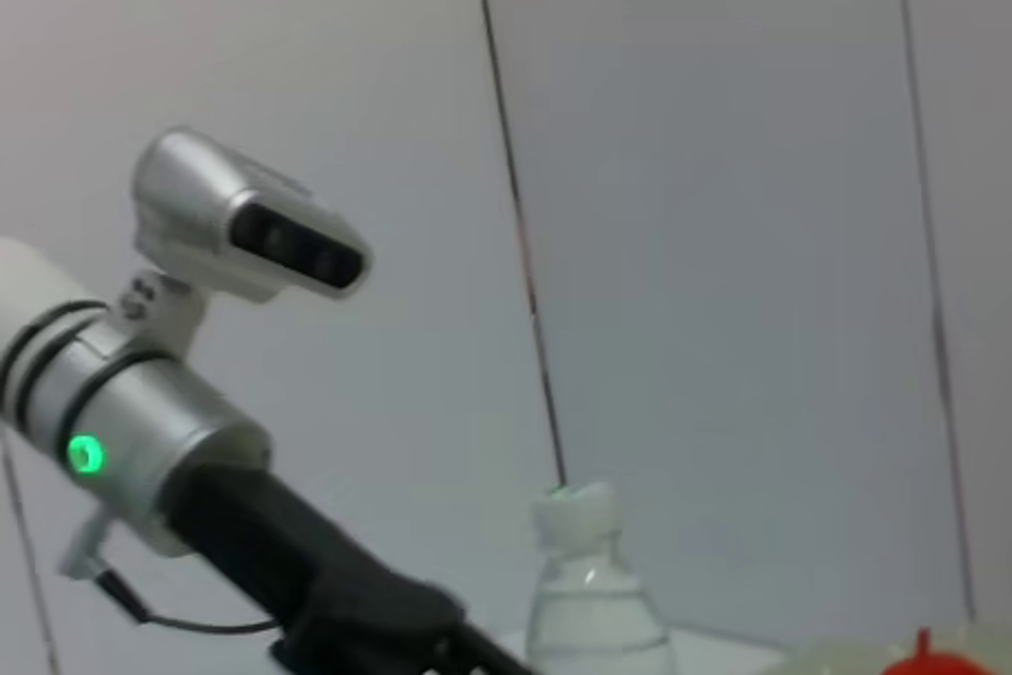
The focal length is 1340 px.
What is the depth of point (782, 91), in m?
0.775
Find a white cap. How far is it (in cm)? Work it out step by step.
Location: (576, 518)
Edge pixels: (537, 524), (618, 513)
Size in the image = √((618 - 537)² + (524 - 513)²) = 82 px
Actual size ≈ 3.1 cm
Depth = focal length × actual size / size in the image = 1340 × 3.1 / 82 = 50.7 cm
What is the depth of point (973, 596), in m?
0.739
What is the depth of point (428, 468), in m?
1.033
